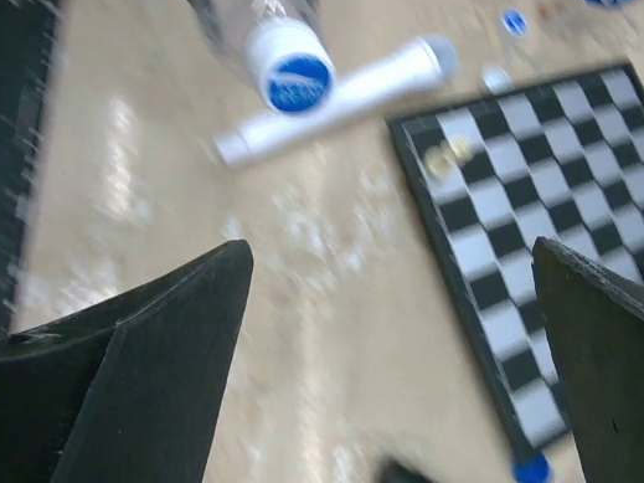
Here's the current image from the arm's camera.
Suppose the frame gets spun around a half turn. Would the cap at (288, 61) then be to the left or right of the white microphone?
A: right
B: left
A
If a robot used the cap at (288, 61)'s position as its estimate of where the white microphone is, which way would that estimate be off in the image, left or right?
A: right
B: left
B
